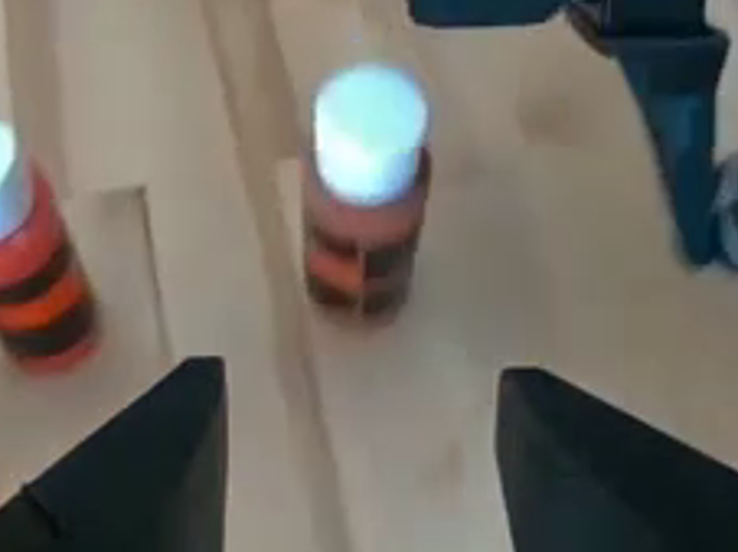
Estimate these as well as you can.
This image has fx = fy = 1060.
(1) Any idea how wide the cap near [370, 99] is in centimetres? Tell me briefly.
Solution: Roughly 2.7 centimetres.
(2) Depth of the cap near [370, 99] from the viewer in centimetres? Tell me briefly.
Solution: 25.4 centimetres.
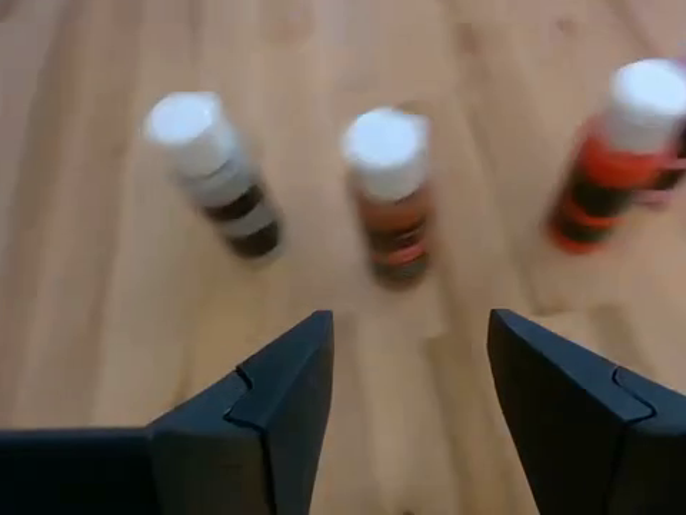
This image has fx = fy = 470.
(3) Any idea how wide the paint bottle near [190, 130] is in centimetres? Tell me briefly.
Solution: Roughly 2.9 centimetres.
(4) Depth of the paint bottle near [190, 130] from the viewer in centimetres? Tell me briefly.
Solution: 17.5 centimetres.
